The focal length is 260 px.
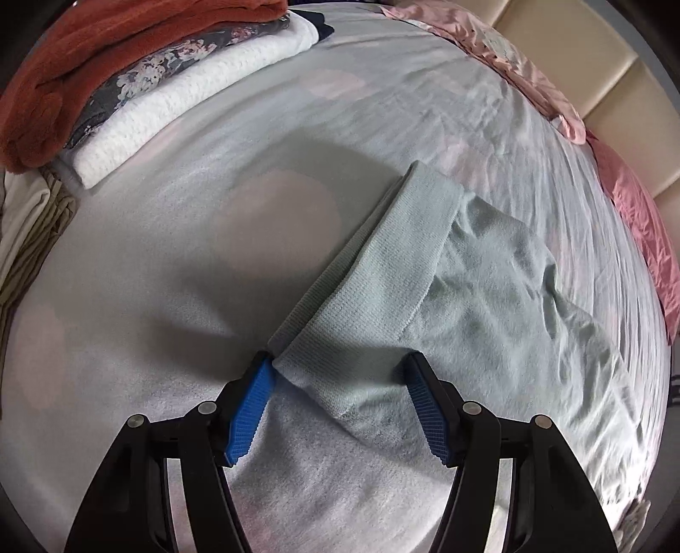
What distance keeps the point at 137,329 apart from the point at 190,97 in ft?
0.584

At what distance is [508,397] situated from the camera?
119 millimetres

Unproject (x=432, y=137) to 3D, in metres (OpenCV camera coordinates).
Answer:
(0.085, -0.138, 0.200)

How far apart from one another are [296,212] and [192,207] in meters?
0.062

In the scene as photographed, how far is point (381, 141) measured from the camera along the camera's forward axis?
18.0 cm

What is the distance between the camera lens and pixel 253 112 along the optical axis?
0.165 m

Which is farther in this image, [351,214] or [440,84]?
[440,84]

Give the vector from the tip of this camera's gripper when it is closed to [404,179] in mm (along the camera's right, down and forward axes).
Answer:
(36, -95, 3)

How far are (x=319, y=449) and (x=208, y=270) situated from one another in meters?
0.102

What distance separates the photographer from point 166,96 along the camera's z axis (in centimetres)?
12.2

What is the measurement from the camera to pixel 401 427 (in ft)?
0.350

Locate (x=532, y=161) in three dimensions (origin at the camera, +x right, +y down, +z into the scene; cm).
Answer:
(25.2, -16.7, 24.4)

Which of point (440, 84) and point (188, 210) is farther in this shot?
point (440, 84)

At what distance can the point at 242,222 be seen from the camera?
132mm

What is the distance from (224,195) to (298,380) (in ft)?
0.362

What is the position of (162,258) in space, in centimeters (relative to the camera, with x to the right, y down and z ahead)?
(-9.4, -1.5, 11.5)

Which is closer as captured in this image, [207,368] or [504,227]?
[207,368]

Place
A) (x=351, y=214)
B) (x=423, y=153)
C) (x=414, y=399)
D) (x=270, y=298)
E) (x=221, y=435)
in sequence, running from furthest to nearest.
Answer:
(x=423, y=153) > (x=351, y=214) > (x=270, y=298) > (x=414, y=399) > (x=221, y=435)

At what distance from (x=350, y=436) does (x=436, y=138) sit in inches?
9.50

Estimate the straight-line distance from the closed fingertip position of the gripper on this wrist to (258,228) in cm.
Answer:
8.0

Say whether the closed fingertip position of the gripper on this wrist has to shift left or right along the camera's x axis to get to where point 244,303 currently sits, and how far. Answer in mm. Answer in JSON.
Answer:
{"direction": "left", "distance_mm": 45}

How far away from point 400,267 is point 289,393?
0.076m

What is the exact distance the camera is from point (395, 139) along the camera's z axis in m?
0.185

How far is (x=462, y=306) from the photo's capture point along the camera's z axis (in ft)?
0.407

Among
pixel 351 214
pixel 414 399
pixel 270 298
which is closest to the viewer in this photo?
pixel 414 399

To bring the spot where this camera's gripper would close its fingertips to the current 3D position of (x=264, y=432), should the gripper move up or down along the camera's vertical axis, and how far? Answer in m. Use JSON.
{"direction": "down", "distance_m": 0.031}

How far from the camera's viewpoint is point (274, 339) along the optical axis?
0.107 m
